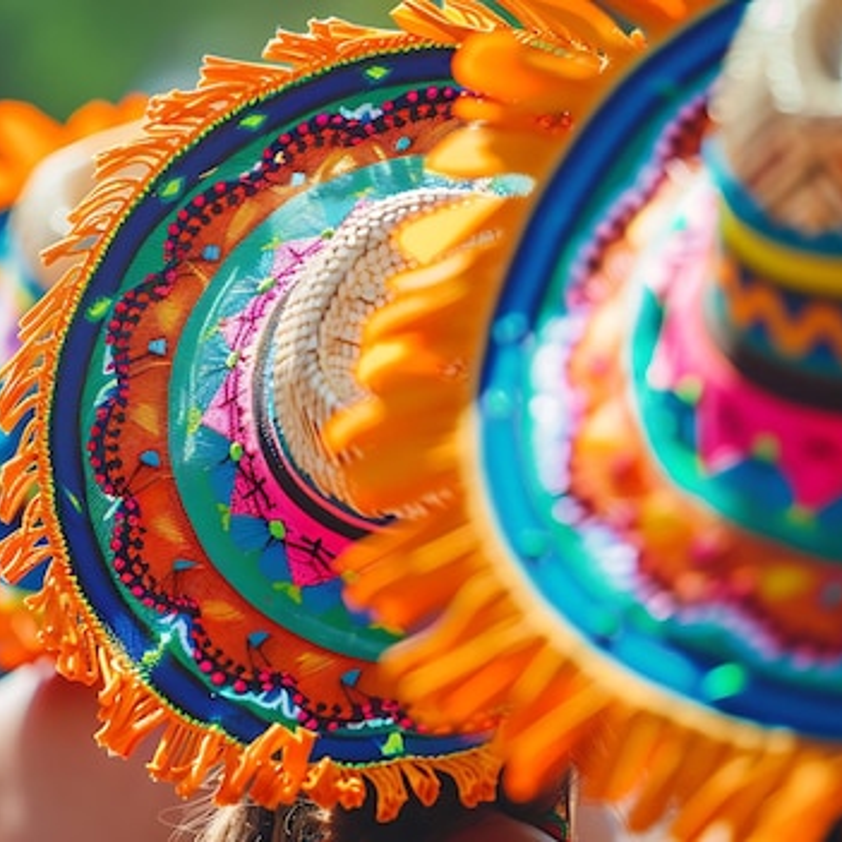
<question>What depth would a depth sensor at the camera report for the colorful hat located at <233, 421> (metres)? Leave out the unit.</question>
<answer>2.14</answer>
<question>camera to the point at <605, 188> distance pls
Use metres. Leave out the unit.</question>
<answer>1.79</answer>
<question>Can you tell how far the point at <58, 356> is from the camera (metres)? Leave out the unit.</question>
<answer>2.15</answer>
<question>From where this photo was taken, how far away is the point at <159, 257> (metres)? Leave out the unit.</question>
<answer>2.17</answer>
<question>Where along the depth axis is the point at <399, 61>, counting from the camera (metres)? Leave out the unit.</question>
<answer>2.16</answer>
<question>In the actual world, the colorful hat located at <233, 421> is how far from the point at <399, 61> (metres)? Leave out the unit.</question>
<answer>0.26</answer>
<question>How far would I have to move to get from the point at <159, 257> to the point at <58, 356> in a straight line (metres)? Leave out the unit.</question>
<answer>0.09</answer>
